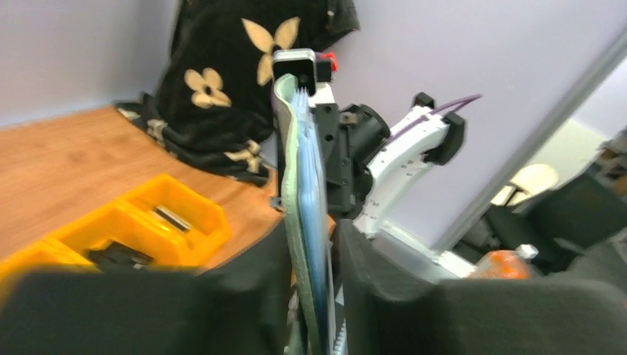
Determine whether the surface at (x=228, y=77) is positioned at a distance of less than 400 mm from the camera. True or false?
false
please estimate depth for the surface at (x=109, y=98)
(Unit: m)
0.889 m
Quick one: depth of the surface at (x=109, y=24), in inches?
30.7 in
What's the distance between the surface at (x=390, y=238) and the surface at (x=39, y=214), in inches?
31.7 in
